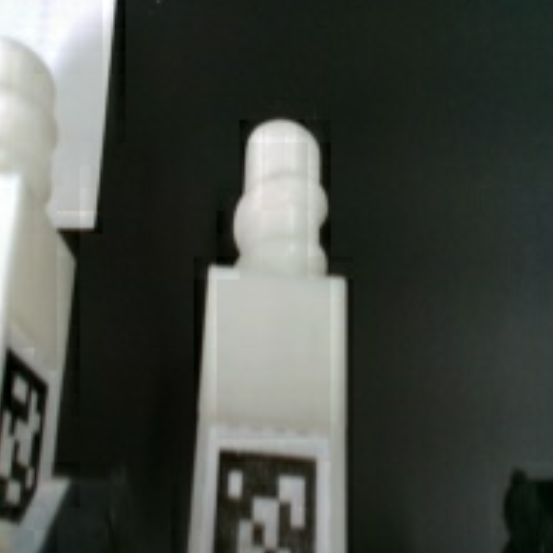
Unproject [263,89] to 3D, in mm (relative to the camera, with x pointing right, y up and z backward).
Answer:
(-4, 34, -146)

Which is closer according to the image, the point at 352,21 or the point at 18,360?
the point at 18,360

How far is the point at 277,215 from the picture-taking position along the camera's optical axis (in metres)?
0.106

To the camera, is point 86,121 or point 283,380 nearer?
point 283,380

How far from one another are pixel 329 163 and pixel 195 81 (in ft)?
0.151

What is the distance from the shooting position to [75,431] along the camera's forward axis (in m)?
0.122

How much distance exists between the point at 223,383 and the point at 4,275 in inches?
1.95

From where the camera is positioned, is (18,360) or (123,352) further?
(123,352)

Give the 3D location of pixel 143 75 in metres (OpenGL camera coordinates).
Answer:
(-0.043, 0.036, -0.147)

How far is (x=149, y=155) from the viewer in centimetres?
14.0

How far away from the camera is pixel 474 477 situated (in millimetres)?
119

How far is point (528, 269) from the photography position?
132 mm

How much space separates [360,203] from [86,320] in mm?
82

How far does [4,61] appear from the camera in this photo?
0.387ft

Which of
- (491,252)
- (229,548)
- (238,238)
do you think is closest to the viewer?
(229,548)

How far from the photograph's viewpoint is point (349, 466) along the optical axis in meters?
0.120

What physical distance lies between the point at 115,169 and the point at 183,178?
0.82 inches

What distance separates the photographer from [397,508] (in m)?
0.118

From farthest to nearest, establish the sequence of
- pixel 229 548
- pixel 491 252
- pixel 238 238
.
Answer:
pixel 491 252, pixel 238 238, pixel 229 548

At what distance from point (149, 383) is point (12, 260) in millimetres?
38

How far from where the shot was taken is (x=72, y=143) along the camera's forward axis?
141mm

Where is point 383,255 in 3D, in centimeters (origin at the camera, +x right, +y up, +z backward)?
(3.2, 0.4, -13.3)

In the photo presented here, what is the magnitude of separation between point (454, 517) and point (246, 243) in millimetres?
68
